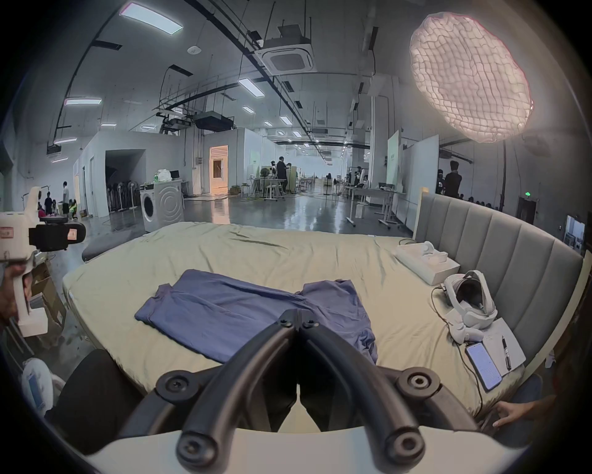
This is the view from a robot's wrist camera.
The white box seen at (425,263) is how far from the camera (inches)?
About 24.6 in.
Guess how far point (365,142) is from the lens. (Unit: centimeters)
About 633.9 cm.
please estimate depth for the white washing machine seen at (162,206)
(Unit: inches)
About 87.3 in.
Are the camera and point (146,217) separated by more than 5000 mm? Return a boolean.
False
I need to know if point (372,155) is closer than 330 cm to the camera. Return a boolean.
False
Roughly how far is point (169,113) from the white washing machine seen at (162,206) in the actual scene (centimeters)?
About 528.3 cm.
